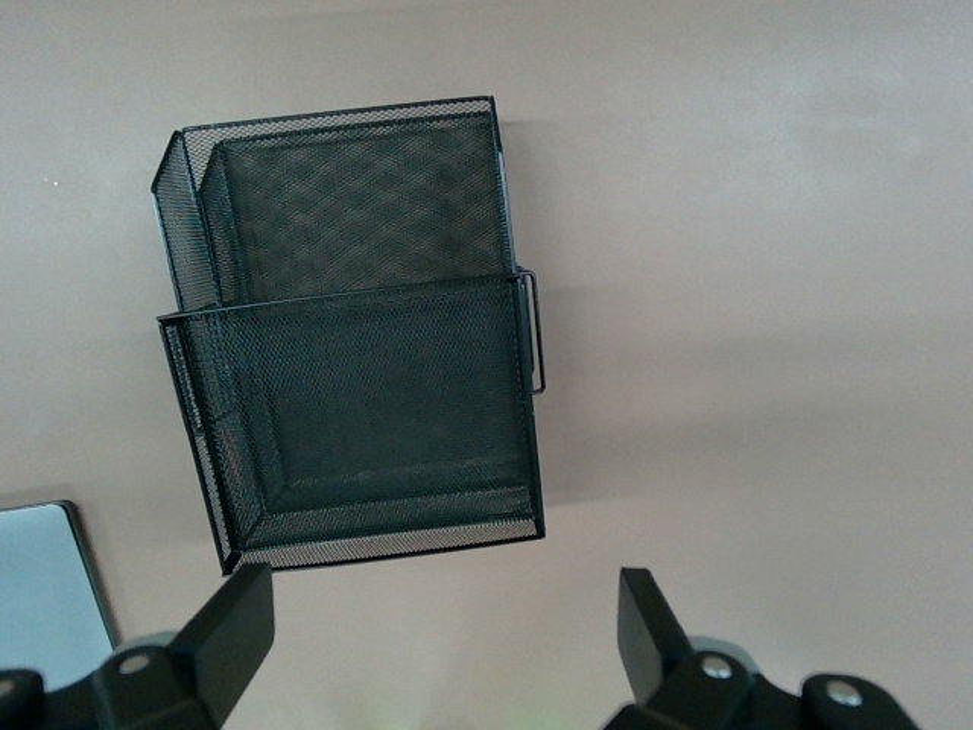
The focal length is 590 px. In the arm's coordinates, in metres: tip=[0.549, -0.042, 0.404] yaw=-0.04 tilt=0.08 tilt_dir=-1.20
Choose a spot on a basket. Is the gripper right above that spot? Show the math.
Basket: at (350, 338)
Spot straight below the gripper: (461, 352)
Error right in the image ~ -0.102 m
Error up in the image ~ 0.016 m
Image right, in the arm's axes = (cos(yaw), sin(yaw)) = (cos(-0.04), sin(-0.04)) = (0.999, -0.040)
Image up, in the arm's axes = (-sin(yaw), cos(yaw)) = (0.040, 0.999)
Move = error right * image right + error up * image up = -0.102 * (0.999, -0.040) + 0.016 * (0.040, 0.999) = (-0.101, 0.020) m
Goal = tip + move = (0.549, -0.042) + (-0.101, 0.020) = (0.448, -0.022) m
Distance to move = sqrt((-0.101)**2 + 0.020**2) = 0.103 m
Lined up (within 0.02 m)? 0.103 >= 0.02, so no
